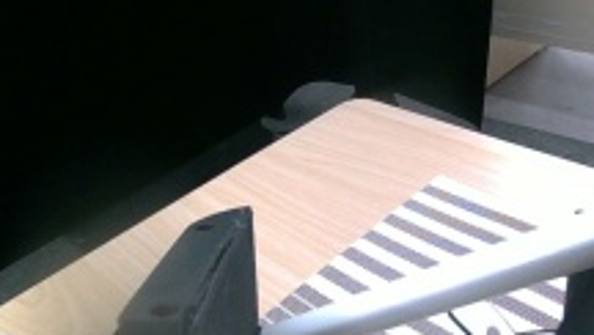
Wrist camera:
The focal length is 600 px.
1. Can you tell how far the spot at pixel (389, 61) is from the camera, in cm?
161.9 cm
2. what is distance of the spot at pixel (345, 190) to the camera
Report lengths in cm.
48.1 cm
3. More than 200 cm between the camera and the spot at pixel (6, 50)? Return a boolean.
false
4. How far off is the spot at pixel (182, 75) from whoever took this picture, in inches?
59.7 in
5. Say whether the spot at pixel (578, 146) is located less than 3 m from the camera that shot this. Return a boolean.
true
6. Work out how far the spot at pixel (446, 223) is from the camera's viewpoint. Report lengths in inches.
16.5 in
